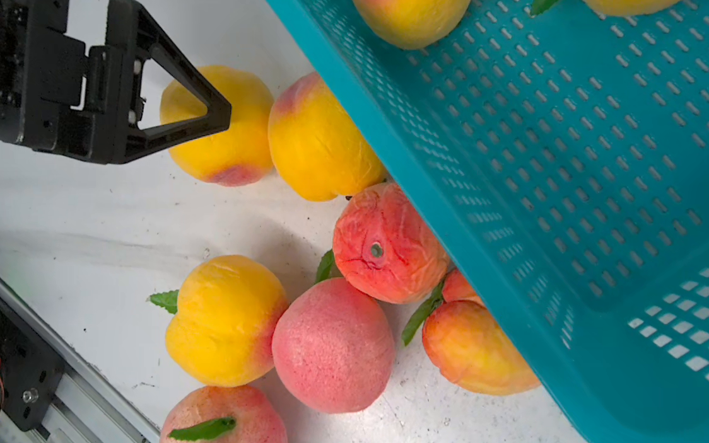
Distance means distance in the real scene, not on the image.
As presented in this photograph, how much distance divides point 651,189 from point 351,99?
182 mm

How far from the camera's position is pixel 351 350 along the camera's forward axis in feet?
0.76

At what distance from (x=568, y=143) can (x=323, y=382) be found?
198mm

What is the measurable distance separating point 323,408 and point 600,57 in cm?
25.9

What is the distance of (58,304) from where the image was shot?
39.1cm

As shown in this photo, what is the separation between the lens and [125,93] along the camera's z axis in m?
0.19

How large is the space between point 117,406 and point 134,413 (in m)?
0.02

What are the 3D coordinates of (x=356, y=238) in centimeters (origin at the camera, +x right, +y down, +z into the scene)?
(0.1, 0.9, 23.1)

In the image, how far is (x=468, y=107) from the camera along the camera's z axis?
28.6cm

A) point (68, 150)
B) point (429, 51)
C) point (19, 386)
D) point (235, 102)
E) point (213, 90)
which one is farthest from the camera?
point (19, 386)

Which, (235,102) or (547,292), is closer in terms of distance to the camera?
(547,292)

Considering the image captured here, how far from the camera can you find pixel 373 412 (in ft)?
0.93

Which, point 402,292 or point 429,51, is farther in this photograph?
point 429,51

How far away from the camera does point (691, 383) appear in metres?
0.16

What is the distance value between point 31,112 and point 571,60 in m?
0.29

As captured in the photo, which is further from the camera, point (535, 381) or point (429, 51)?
point (429, 51)

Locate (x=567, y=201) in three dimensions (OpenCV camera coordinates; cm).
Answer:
(13.1, -1.1, 25.7)

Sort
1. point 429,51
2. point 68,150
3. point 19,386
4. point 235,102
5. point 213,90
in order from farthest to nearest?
1. point 19,386
2. point 429,51
3. point 235,102
4. point 213,90
5. point 68,150

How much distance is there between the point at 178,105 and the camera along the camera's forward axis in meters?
0.27

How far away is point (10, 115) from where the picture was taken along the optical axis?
0.19 meters

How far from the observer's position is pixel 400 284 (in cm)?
22.4

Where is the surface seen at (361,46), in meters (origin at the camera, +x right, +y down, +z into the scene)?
(0.005, -0.104, 0.277)

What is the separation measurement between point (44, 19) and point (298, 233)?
0.18 metres
